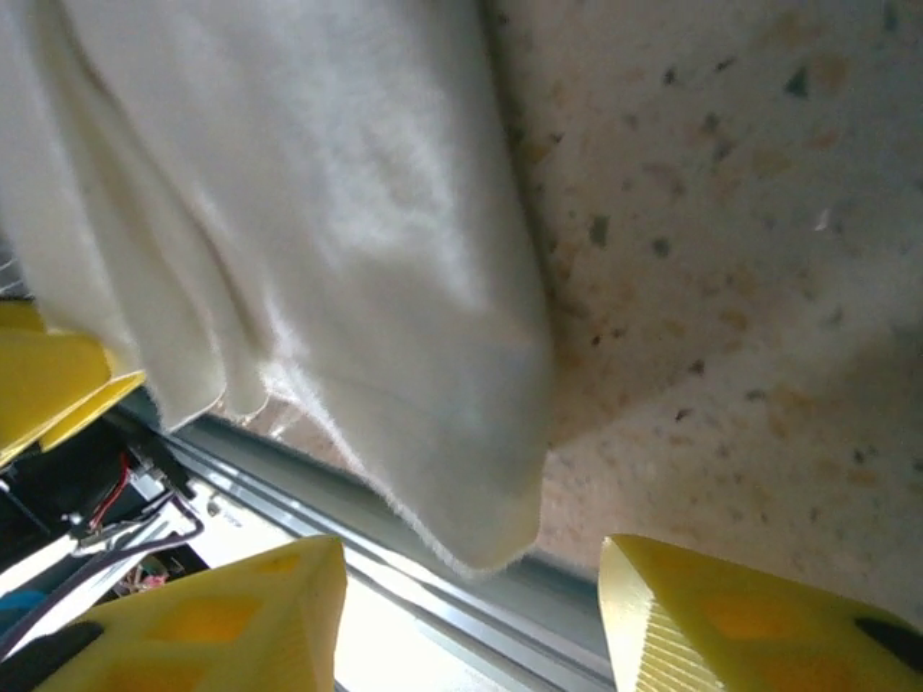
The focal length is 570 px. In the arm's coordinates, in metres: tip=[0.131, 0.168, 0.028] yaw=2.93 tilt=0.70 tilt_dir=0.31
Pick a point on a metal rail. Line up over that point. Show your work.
Metal rail: pixel (434, 597)
Spot straight below the gripper: (484, 544)
Offset right in the image ≈ -0.035 m
Offset up in the image ≈ -0.114 m
Image right, in the arm's axes = (cos(yaw), sin(yaw)) = (cos(2.93), sin(2.93)) = (-0.978, 0.210)
Image up, in the arm's axes = (-sin(yaw), cos(yaw)) = (-0.210, -0.978)
Move = offset right × image right + offset up × image up = -0.035 × (-0.978, 0.210) + (-0.114) × (-0.210, -0.978) = (0.058, 0.104) m
Goal = tip + move = (0.131, 0.168) + (0.058, 0.104) = (0.189, 0.272) m
Length of the move = √(0.058² + 0.104²) = 0.119 m
Lined up before moving (within 0.02 m)? 0.119 ≥ 0.02, so no
